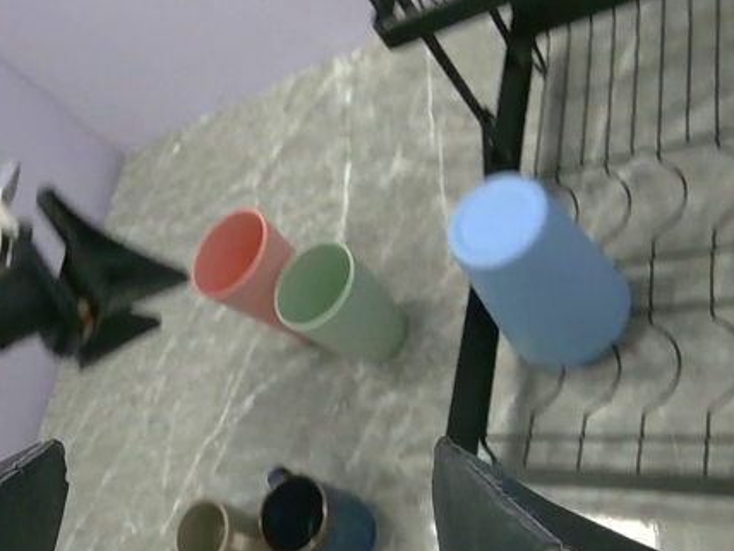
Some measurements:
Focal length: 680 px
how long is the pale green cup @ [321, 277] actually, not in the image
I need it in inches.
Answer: 4.7
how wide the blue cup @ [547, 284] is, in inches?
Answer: 2.8
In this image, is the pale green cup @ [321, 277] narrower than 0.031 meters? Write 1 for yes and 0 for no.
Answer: 0
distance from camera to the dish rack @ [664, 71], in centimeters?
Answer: 52.2
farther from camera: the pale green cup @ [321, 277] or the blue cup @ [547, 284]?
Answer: pale green cup
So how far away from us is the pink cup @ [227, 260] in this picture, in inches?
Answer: 24.8
